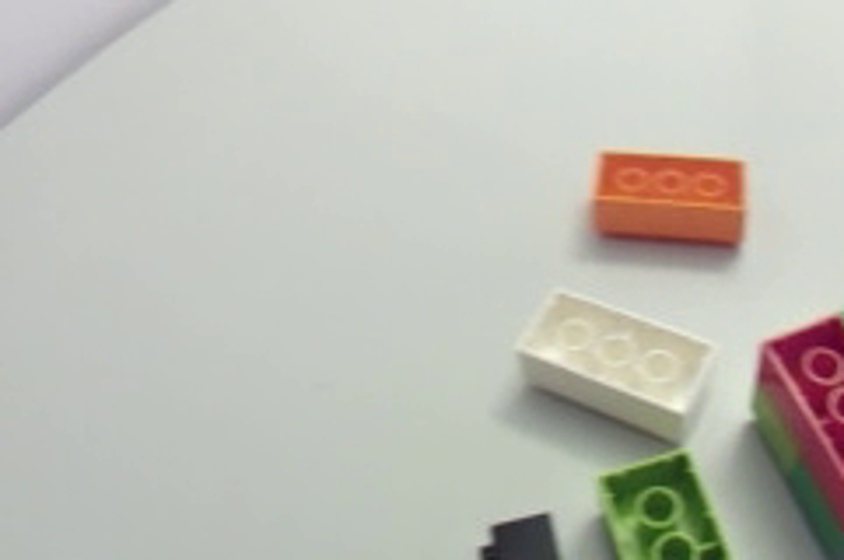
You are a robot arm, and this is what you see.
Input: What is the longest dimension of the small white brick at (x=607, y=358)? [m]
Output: 0.064 m
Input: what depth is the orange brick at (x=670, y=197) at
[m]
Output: 0.301 m
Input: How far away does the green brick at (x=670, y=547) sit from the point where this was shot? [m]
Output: 0.225 m
